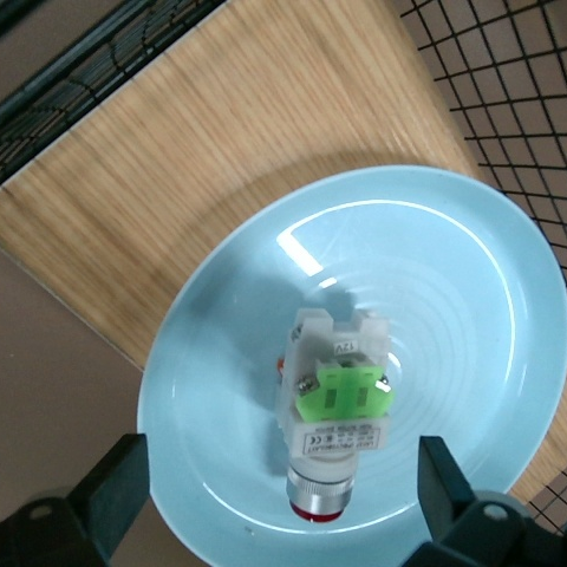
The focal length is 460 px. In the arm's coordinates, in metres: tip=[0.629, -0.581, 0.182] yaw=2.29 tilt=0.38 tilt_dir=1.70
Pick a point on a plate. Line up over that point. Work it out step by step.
Plate: at (462, 295)
Where the gripper would land: (267, 424)
Gap right in the picture ~ 0.088 m
Gap up in the picture ~ 0.045 m
Picture right, in the arm's axes = (cos(yaw), sin(yaw)) = (cos(2.29), sin(2.29)) = (-0.659, 0.752)
Picture up, in the arm's axes = (-sin(yaw), cos(yaw)) = (-0.752, -0.659)
Move = gap right * picture right + gap up * picture up = 0.088 * (-0.659, 0.752) + 0.045 * (-0.752, -0.659) = (-0.092, 0.037) m
New position = tip + move = (0.629, -0.581) + (-0.092, 0.037) = (0.537, -0.544) m
Distance to move = sqrt((-0.092)**2 + 0.037**2) = 0.099 m
Lined up before the move (within 0.02 m)? 0.099 >= 0.02, so no
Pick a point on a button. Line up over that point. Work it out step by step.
Button: at (338, 408)
Where the gripper would land: (267, 424)
Gap right in the picture ~ 0.019 m
Gap up in the picture ~ 0.022 m
Picture right, in the arm's axes = (cos(yaw), sin(yaw)) = (cos(2.29), sin(2.29)) = (-0.659, 0.752)
Picture up, in the arm's axes = (-sin(yaw), cos(yaw)) = (-0.752, -0.659)
Move = gap right * picture right + gap up * picture up = 0.019 * (-0.659, 0.752) + 0.022 * (-0.752, -0.659) = (-0.029, 0.000) m
New position = tip + move = (0.629, -0.581) + (-0.029, 0.000) = (0.600, -0.581) m
Distance to move = sqrt((-0.029)**2 + 0.000**2) = 0.029 m
Lined up before the move (within 0.02 m)? 0.029 >= 0.02, so no
